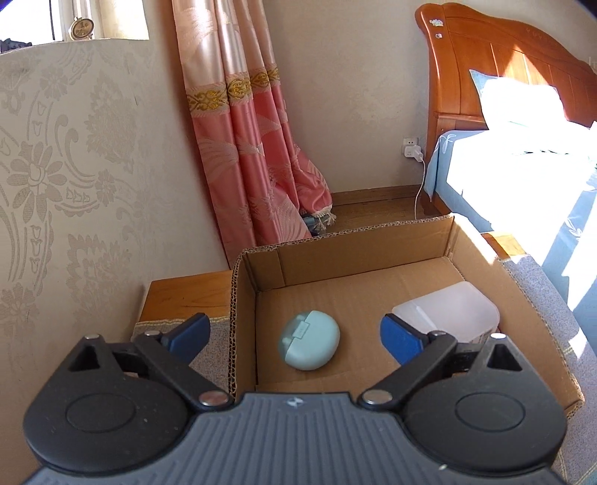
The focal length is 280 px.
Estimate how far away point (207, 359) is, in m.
0.258
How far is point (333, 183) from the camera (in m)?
1.349
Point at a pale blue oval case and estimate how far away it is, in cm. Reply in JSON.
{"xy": [310, 345], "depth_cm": 22.7}
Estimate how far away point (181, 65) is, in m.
0.504
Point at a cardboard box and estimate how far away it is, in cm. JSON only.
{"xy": [358, 244], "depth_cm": 28.7}
